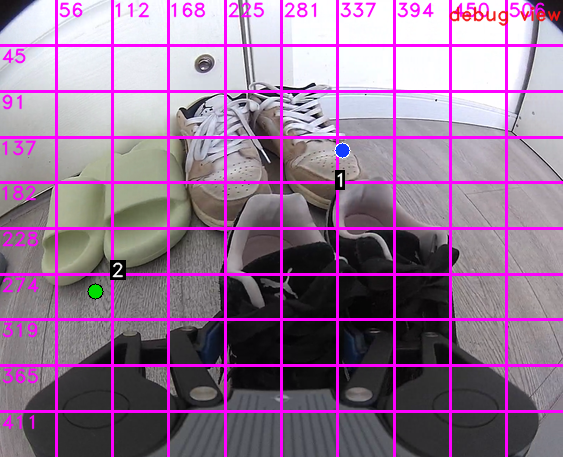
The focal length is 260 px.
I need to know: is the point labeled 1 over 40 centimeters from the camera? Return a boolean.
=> false
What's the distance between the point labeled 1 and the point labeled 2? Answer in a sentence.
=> The straight-line distance between the point labeled 1 and the point labeled 2 is 33.2 centimeters.
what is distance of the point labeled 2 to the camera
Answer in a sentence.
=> From where the picture was taken, the point labeled 2 is about 24.3 centimeters away.
